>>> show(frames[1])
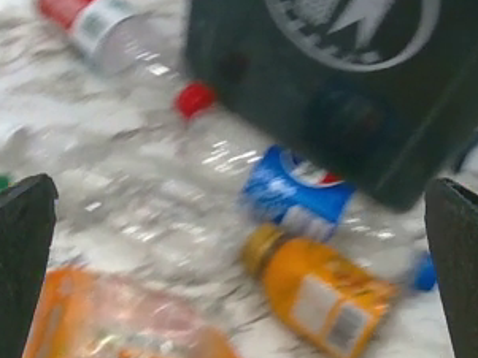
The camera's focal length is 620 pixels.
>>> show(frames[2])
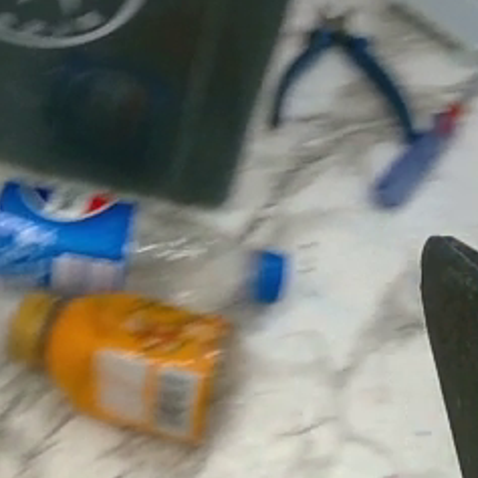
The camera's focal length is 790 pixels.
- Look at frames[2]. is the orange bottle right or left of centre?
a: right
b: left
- b
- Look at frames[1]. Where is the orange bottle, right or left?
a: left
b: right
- b
